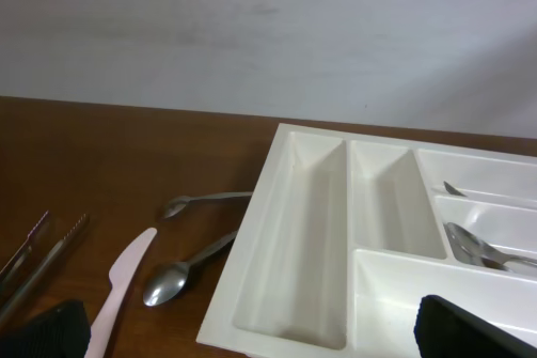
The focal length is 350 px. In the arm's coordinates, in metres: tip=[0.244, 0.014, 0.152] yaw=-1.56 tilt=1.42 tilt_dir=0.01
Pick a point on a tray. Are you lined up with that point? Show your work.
Tray: pixel (326, 314)
Spot straight below the gripper: below the picture
Gap right in the picture ~ 0.067 m
Gap up in the picture ~ 0.117 m
Picture right, in the arm's axes = (cos(yaw), sin(yaw)) = (cos(-1.56), sin(-1.56)) = (0.011, -1.000)
Picture up, in the arm's axes = (-sin(yaw), cos(yaw)) = (1.000, 0.011)
Move = gap right * picture right + gap up * picture up = 0.067 * (0.011, -1.000) + 0.117 * (1.000, 0.011) = (0.118, -0.066) m
Target = tip + move = (0.244, 0.014) + (0.118, -0.066) = (0.362, -0.052) m
Distance to move = sqrt(0.118**2 + (-0.066)**2) = 0.135 m
Lined up (within 0.02 m)? 0.135 >= 0.02, so no
